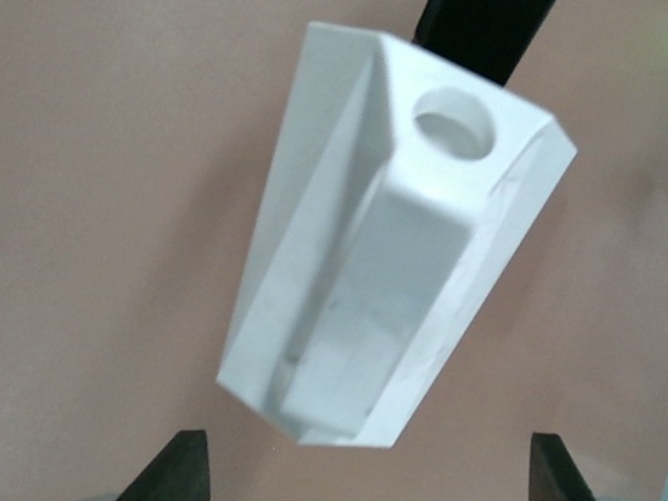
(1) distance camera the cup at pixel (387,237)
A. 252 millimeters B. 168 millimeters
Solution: B
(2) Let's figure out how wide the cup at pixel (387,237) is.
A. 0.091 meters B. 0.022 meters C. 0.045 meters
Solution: A
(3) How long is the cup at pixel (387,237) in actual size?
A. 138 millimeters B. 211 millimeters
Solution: A
